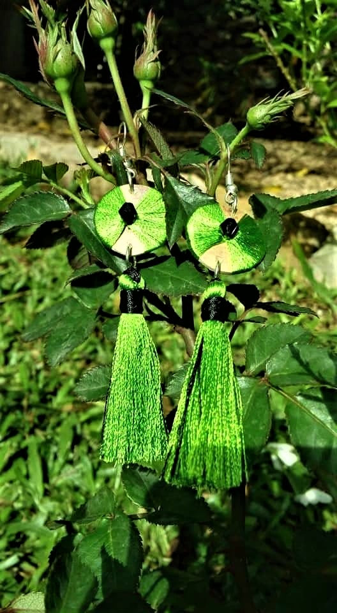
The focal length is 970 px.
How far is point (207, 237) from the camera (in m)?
0.337
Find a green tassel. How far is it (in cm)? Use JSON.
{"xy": [209, 407], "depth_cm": 33.9}
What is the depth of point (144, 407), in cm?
35.5
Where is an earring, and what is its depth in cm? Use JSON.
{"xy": [224, 234], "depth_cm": 34.0}
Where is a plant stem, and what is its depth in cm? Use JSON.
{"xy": [121, 93], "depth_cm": 35.1}
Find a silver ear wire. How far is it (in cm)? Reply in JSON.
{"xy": [125, 155], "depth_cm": 34.9}
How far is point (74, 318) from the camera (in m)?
0.389
